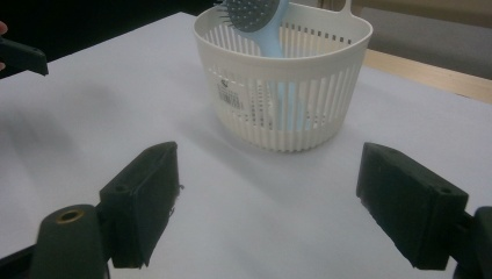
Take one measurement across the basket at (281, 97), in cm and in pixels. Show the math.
True size ≈ 12.8 cm
Edges: (208, 81), (358, 73)
Size in the image = √((358 - 208)² + (81 - 73)²) = 150 px
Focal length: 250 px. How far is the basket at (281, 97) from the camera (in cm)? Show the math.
Depth = focal length × true size / size in the image = 250 × 12.8 / 150 = 21.3 cm
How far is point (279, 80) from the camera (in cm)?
18.4
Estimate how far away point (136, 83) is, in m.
0.366
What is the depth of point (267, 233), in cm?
19.2
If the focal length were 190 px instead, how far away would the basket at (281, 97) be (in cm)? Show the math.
Depth = focal length × true size / size in the image = 190 × 12.8 / 150 = 16.2 cm
